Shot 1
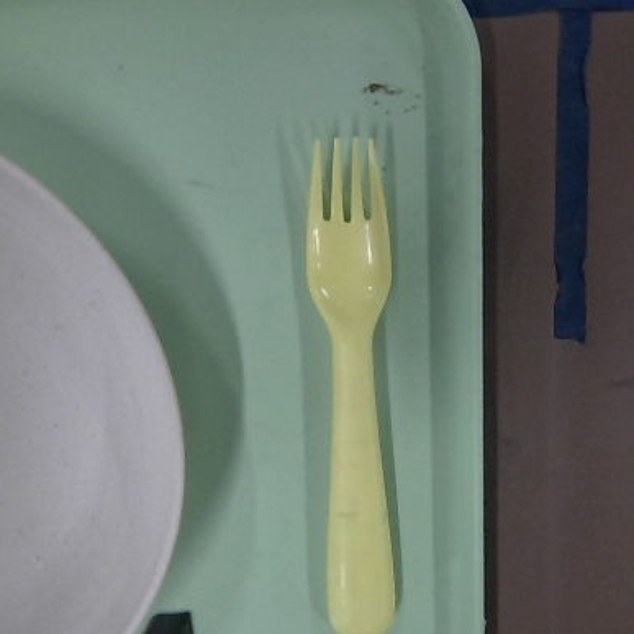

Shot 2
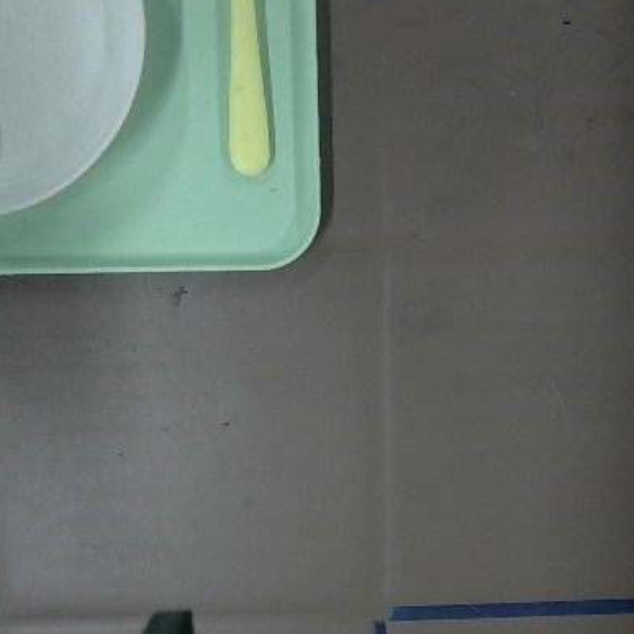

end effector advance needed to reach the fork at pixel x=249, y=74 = 11.0 in
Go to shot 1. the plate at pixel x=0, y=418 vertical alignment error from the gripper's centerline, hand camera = 1.2 in up
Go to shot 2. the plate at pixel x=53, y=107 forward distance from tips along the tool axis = 10.9 in
